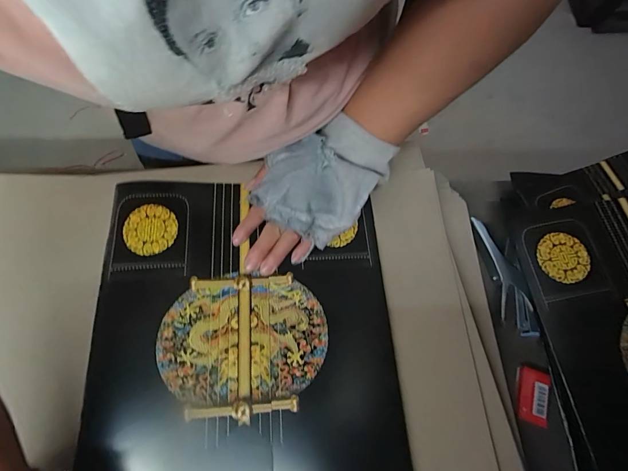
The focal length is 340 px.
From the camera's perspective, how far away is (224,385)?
0.310 metres

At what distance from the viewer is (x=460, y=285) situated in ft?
1.171

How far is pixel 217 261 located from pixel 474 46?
293mm

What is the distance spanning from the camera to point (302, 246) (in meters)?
0.351

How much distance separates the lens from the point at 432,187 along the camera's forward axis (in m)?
0.398

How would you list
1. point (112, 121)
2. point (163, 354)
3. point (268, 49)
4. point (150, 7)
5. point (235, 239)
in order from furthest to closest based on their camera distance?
point (112, 121) → point (235, 239) → point (163, 354) → point (268, 49) → point (150, 7)

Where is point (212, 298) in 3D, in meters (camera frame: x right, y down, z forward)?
(-0.100, 0.063, 0.337)

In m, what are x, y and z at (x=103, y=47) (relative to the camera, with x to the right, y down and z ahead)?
(-0.083, -0.074, 0.135)

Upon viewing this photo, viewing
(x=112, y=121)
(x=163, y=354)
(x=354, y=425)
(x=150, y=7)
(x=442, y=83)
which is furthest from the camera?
(x=112, y=121)

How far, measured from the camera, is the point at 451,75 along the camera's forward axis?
10.79 inches

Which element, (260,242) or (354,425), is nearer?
(260,242)

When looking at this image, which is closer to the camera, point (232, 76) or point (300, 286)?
point (232, 76)

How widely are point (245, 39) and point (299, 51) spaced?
0.033 metres

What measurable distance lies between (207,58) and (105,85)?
46mm

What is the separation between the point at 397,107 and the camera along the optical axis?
303mm

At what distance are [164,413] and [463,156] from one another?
5.444ft

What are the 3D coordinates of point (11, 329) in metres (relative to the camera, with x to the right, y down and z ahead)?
(-0.287, 0.089, 0.323)

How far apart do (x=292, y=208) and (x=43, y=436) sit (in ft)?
0.963

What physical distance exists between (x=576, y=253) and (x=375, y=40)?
302 mm

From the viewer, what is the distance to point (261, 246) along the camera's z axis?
347 mm

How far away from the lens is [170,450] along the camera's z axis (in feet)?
1.157

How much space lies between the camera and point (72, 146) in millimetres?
1380

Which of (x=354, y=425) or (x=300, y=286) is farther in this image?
(x=354, y=425)
